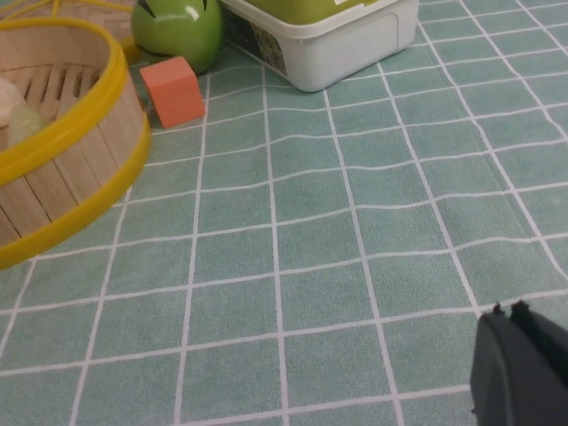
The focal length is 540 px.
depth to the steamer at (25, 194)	12 inches
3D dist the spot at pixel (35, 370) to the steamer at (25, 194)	4 inches
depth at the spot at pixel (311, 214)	13 inches
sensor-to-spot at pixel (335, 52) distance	16 inches
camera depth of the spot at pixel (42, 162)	12 inches
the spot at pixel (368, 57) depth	17 inches
